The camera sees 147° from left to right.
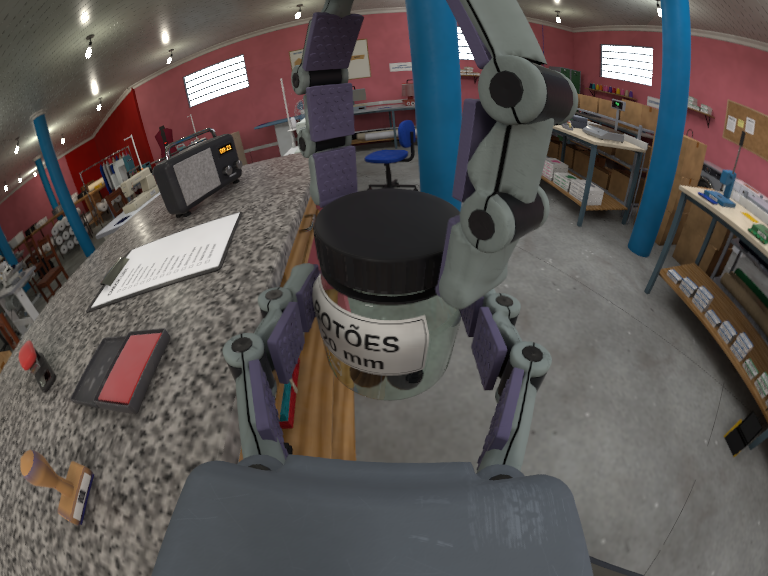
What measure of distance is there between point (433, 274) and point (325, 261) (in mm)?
39

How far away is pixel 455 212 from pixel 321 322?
0.241 ft

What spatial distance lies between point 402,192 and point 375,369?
0.081 meters

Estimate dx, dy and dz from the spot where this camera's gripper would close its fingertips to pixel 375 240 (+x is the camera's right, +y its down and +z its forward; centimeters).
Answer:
(-0.5, -2.2, -3.8)

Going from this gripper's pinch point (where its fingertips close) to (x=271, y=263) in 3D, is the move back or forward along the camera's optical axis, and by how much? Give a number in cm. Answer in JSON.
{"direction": "forward", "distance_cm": 25.2}

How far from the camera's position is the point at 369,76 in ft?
15.912

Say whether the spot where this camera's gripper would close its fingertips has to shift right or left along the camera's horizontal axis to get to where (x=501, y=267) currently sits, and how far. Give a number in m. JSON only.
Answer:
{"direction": "right", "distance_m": 0.031}

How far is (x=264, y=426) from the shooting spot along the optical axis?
67 mm

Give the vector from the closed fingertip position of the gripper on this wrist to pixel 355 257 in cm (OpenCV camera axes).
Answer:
(-1.2, -1.5, -4.4)

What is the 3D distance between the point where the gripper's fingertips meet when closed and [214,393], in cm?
20.3

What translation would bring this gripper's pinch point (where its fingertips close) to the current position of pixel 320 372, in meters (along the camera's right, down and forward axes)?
(-0.203, 0.262, 0.766)

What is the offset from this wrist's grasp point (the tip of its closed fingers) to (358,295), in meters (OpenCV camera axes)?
(-0.012, -0.003, -0.032)

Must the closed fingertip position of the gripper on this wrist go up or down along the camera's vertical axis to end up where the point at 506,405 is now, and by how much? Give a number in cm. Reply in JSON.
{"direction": "down", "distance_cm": 2.7}

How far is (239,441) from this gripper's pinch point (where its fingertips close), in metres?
0.196

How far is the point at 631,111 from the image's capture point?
1998 millimetres

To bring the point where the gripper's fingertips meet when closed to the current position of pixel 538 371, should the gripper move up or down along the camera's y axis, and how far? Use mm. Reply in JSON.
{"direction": "down", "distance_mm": 21}

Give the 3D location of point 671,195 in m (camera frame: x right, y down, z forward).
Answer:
(2.724, -0.876, 1.800)

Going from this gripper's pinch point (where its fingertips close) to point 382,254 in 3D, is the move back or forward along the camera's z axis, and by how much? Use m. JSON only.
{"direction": "back", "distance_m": 0.044}

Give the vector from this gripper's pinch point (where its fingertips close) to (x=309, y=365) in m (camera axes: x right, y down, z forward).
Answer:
(-0.245, 0.247, 0.791)

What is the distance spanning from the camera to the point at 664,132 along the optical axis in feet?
4.405
